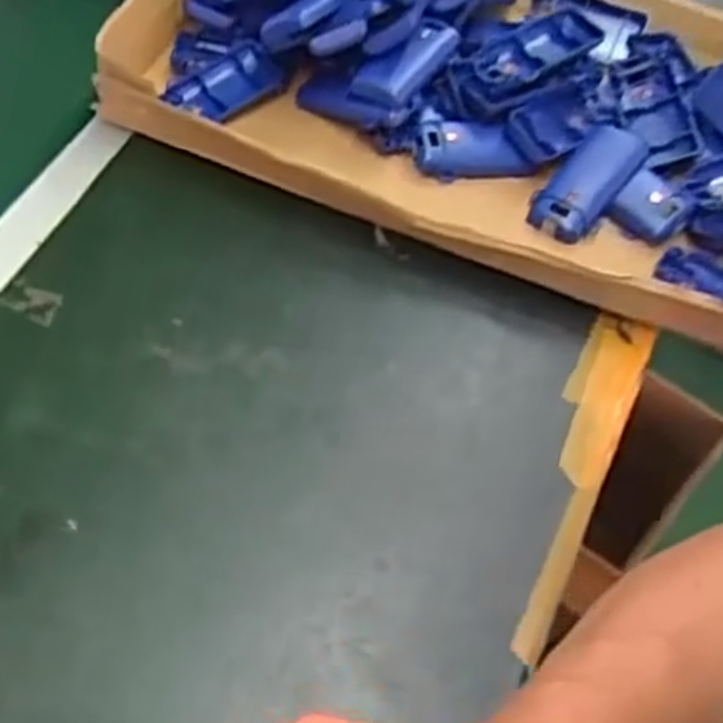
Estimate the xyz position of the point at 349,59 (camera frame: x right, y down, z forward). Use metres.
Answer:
(-0.012, -0.217, 0.712)

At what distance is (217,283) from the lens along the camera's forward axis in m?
0.619

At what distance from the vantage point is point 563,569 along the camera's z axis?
519 millimetres

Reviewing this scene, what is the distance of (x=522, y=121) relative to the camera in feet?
2.379

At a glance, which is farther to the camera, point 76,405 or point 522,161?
point 522,161

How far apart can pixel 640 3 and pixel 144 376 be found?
1.747ft

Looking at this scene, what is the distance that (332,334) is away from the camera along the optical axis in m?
0.616

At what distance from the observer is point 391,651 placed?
0.480m

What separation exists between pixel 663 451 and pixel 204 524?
90.7cm

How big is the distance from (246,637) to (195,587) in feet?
0.132

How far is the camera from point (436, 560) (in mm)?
528

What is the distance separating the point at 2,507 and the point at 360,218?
0.325 meters

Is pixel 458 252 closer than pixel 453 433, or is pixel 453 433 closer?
pixel 453 433

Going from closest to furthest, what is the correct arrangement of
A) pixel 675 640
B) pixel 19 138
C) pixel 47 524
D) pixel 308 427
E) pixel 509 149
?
pixel 675 640
pixel 47 524
pixel 308 427
pixel 509 149
pixel 19 138

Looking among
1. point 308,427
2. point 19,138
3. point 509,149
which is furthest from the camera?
point 19,138

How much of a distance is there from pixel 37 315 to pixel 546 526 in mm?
345

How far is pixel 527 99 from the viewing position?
2.394 ft

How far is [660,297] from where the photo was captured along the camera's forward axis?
2.028 feet

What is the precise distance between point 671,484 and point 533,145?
71.0 cm

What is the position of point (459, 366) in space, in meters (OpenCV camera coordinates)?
(0.061, 0.005, 0.614)

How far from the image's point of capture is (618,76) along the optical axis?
776 mm

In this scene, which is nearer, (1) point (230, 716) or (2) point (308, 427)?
(1) point (230, 716)

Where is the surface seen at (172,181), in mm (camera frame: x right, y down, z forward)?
(-138, -129, 676)
